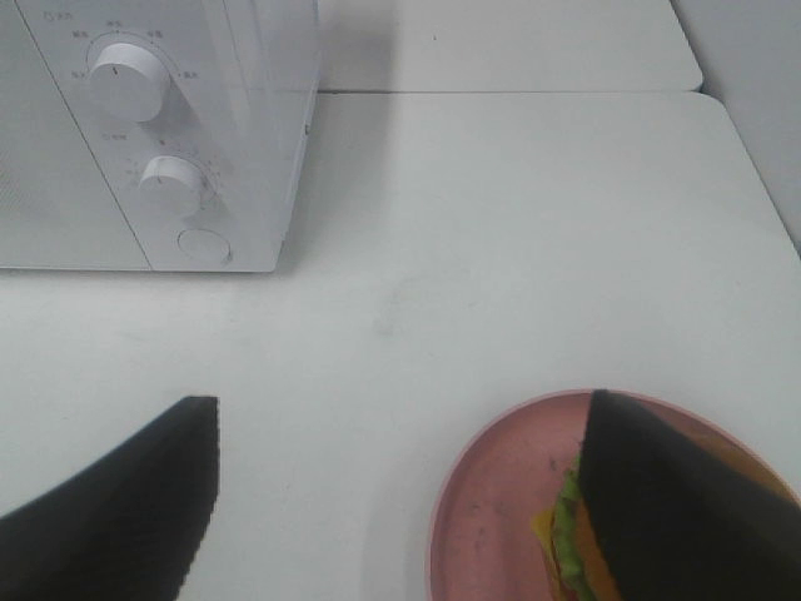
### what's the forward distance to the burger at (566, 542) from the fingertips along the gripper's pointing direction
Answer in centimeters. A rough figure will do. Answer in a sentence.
Looking down the gripper's axis, the fingertips are behind the burger at (566, 542) by 13 cm.

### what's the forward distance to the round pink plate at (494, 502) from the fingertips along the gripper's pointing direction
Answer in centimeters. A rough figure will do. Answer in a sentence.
Looking down the gripper's axis, the fingertips are behind the round pink plate at (494, 502) by 19 cm.

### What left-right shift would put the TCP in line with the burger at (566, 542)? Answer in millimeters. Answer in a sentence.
The left/right gap between the gripper fingers and the burger at (566, 542) measures 81 mm right.

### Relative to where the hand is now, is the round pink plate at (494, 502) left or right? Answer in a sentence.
Horizontally, the round pink plate at (494, 502) is offset from the gripper to the right.

